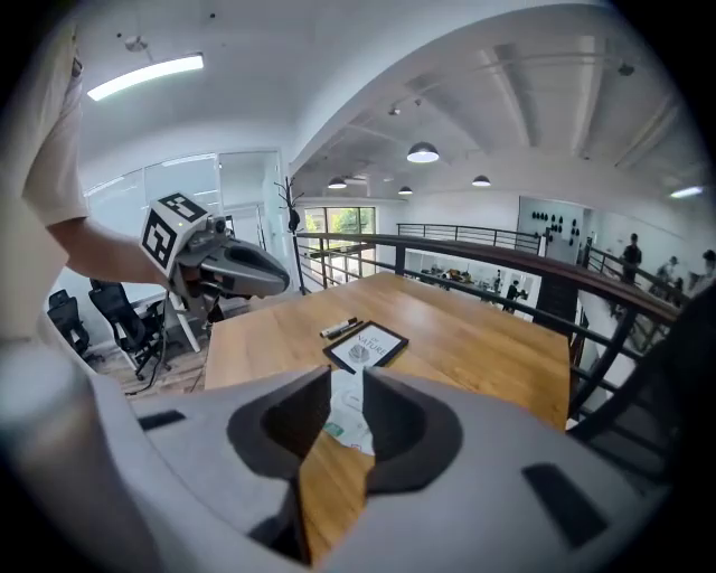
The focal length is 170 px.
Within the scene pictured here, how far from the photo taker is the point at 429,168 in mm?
5334

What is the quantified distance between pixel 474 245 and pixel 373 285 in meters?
0.578

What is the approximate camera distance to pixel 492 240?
15.444 feet

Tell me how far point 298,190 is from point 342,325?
556.3 cm

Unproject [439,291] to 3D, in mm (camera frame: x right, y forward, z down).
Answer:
(447, 799, 34)

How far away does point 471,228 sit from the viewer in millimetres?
5184

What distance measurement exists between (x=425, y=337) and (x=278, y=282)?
1.580ft

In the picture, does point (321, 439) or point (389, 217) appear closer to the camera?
point (321, 439)

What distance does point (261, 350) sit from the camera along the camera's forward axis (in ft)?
1.581

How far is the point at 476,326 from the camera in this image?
51.5cm

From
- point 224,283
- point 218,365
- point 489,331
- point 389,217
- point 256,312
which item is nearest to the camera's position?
point 224,283

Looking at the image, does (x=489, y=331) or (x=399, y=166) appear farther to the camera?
(x=399, y=166)

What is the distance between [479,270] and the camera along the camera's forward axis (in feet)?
17.710

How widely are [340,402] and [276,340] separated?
0.338m

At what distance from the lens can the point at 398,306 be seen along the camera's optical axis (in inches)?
27.50

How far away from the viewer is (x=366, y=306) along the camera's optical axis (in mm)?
723

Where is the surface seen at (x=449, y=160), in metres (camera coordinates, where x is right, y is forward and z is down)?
(3.373, 4.547, -4.271)

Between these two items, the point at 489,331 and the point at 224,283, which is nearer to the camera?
the point at 224,283

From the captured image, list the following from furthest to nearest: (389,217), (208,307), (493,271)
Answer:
(389,217) > (493,271) > (208,307)

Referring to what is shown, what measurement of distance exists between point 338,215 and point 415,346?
680.8 centimetres

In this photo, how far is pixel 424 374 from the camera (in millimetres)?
374

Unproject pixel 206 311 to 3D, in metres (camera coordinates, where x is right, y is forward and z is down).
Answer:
(-0.205, 0.196, 0.038)

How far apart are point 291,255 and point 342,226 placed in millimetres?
4537
